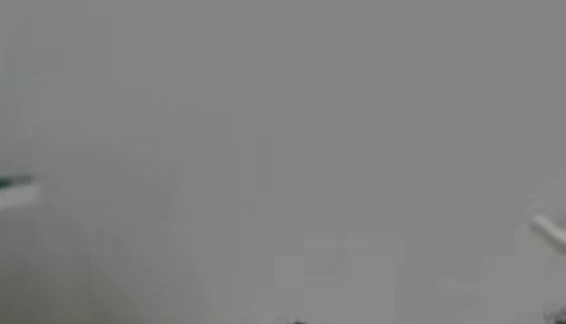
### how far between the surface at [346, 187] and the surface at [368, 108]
Approximately 8.6 centimeters

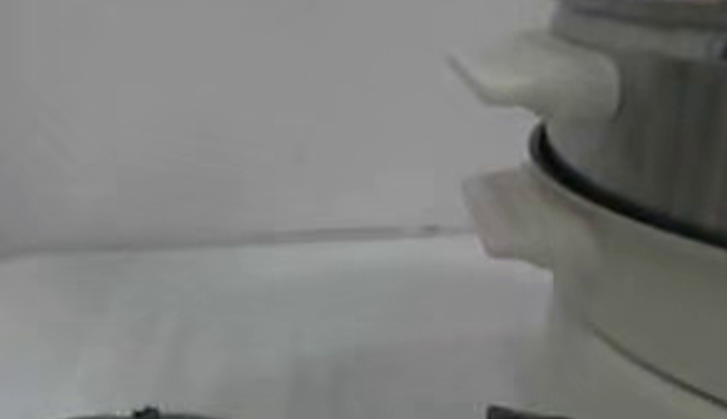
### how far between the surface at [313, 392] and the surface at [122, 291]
Approximately 20.7 centimeters

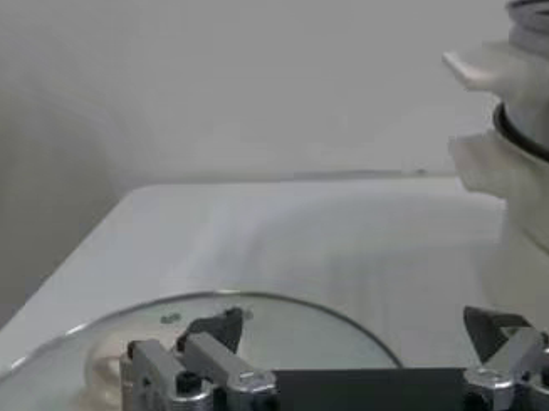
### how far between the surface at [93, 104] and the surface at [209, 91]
Approximately 14.7 centimeters

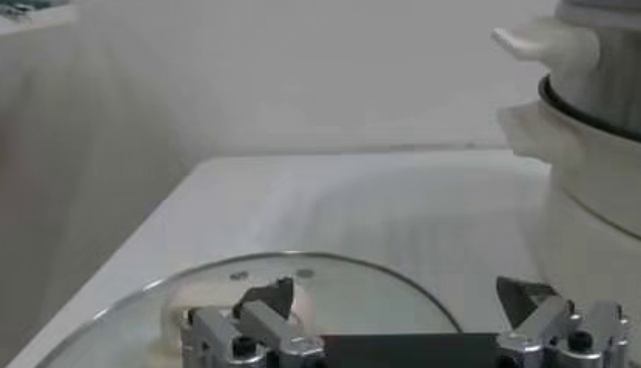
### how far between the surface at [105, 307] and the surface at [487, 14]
Approximately 51.0 centimeters

